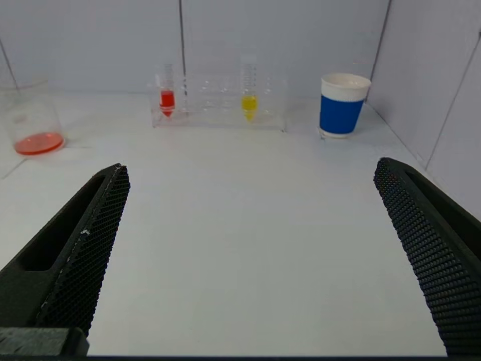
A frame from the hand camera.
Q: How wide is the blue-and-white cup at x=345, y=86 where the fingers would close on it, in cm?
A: 6.3 centimeters wide.
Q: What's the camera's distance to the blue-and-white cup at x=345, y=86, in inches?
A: Estimated at 19.7 inches.
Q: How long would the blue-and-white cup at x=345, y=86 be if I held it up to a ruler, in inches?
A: close to 4.4 inches
